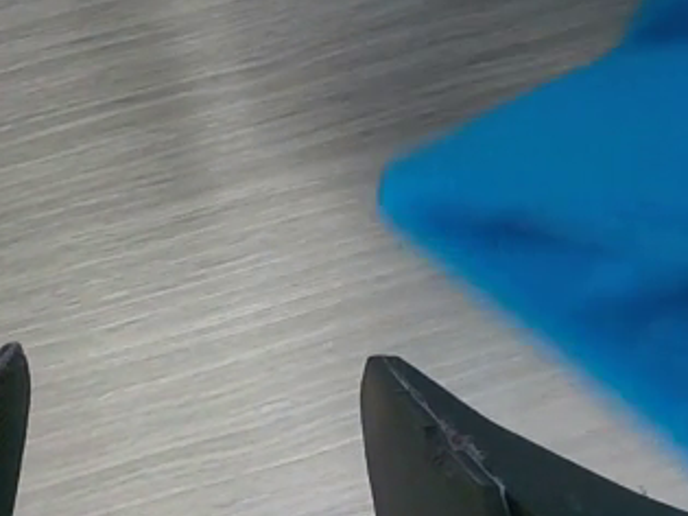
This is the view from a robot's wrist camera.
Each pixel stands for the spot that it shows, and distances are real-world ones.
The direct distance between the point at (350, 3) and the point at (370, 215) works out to 8.5 centimetres.
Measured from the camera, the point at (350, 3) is 34.5 centimetres away.
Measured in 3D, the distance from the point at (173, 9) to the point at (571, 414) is 24.2 centimetres.
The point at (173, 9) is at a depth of 33.1 centimetres.
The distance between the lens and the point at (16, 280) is 33.5 centimetres.
